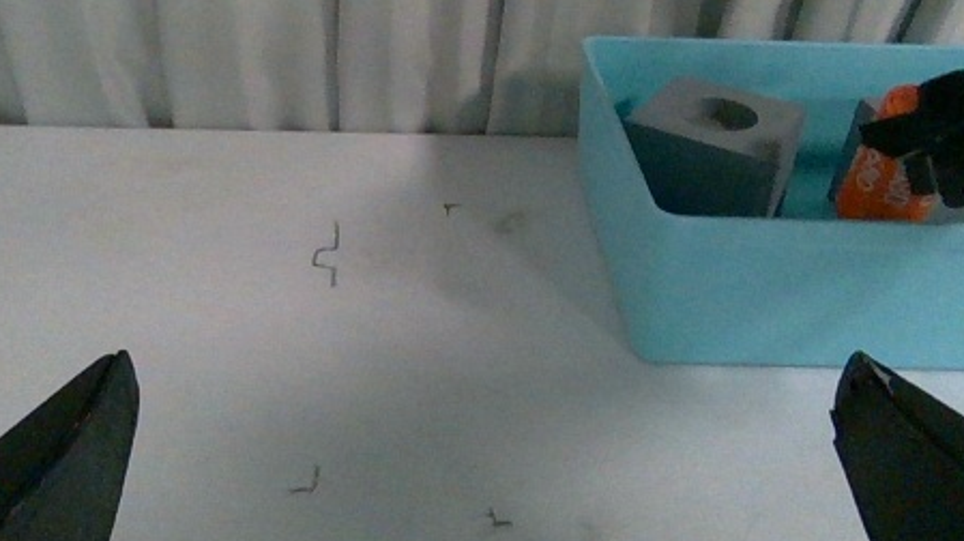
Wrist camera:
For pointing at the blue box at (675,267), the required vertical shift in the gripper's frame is down.
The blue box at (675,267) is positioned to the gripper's right.
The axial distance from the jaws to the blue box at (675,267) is 27.4 cm.
